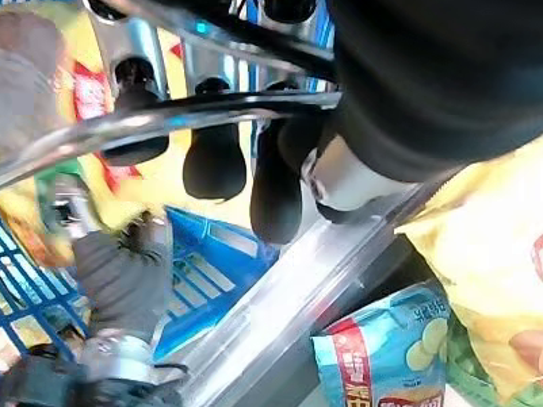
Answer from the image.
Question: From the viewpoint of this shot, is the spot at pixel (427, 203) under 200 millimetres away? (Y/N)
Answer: N

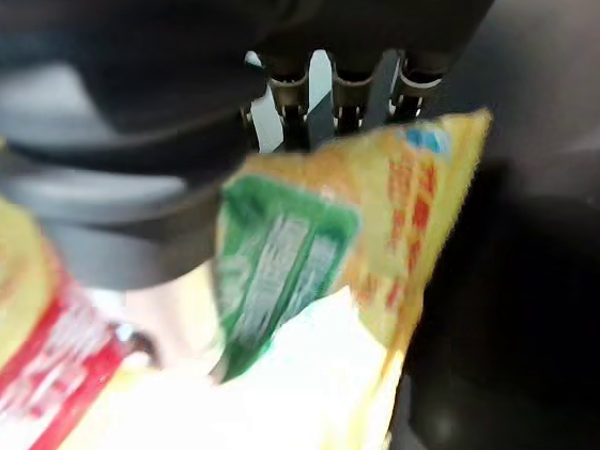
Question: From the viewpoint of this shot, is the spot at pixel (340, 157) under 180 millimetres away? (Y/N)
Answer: Y

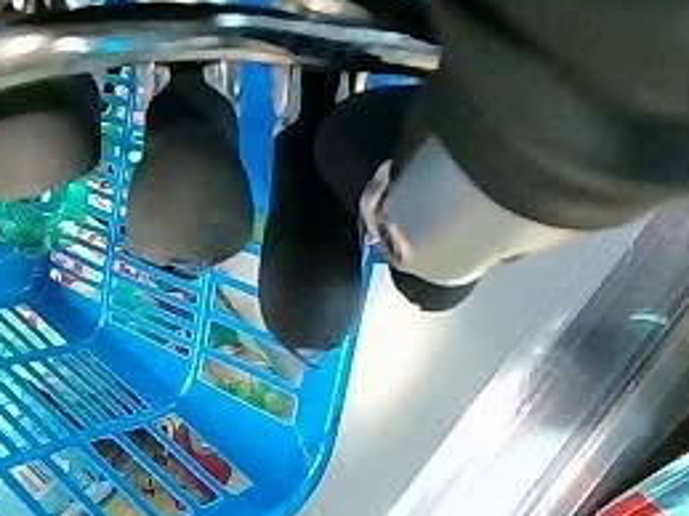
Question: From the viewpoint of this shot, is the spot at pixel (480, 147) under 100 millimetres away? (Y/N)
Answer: Y

